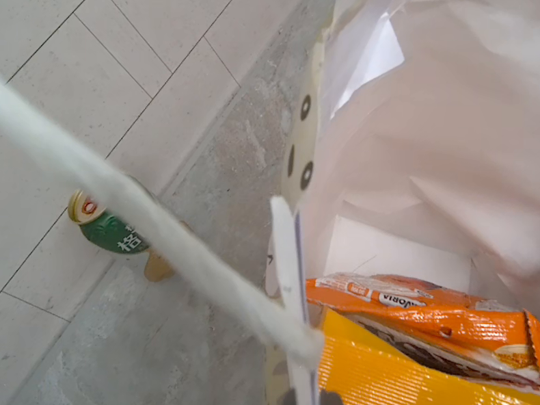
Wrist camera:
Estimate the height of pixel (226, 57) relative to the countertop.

About 2.8 centimetres

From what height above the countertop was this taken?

About 36.2 centimetres

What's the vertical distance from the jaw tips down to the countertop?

About 26.5 centimetres

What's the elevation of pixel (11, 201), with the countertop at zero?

About 11.9 centimetres

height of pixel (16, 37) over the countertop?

About 21.2 centimetres

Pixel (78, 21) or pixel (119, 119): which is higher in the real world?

Pixel (78, 21)

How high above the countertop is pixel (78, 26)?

About 18.1 centimetres

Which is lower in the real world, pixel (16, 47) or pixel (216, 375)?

Pixel (216, 375)

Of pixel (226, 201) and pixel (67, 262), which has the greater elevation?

Pixel (67, 262)

